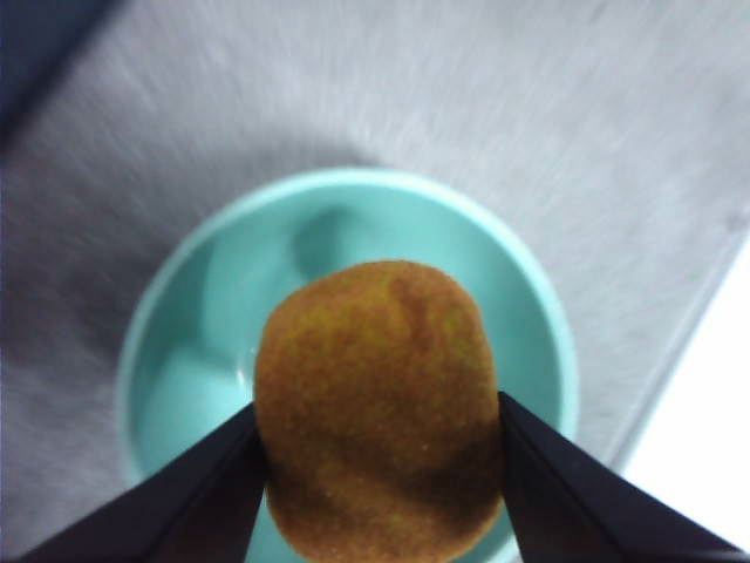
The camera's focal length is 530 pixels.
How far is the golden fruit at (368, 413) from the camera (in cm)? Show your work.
Physical size ≈ 4.8 cm
Edge pixels: (257, 419), (498, 407)
Size in pixels = sqrt((498 - 257)^2 + (419 - 407)^2) = 241 px
Depth = focal length * physical size / size in pixels = 530 * 4.8 / 241 = 10.6 cm
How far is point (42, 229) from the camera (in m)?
0.180
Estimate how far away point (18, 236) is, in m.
0.179
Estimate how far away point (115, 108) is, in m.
0.187
